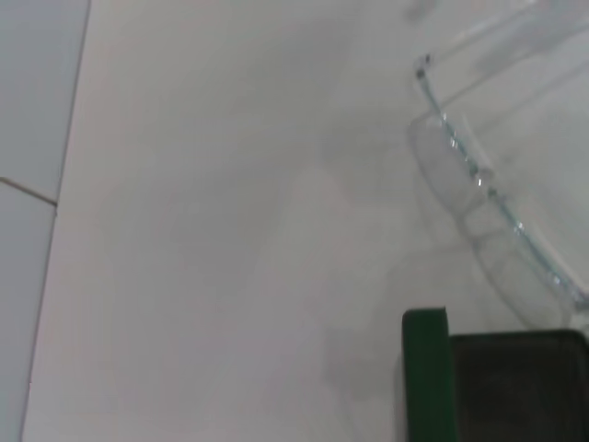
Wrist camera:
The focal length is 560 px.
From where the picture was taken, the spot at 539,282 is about 27 cm away.
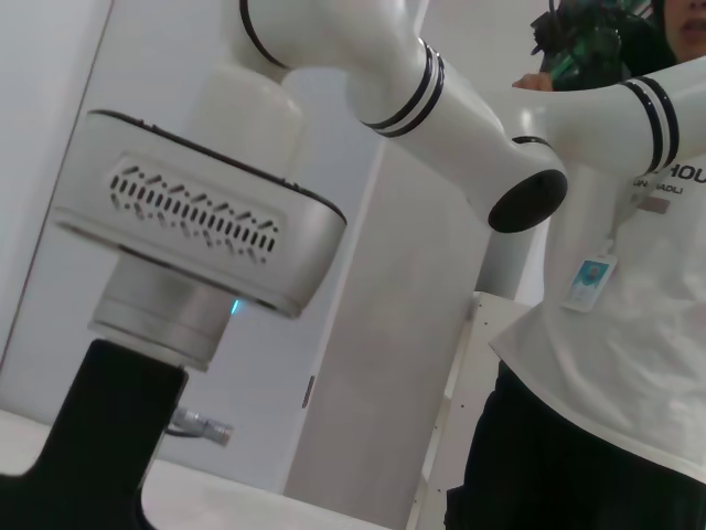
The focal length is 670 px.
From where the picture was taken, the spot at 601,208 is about 108 cm away.
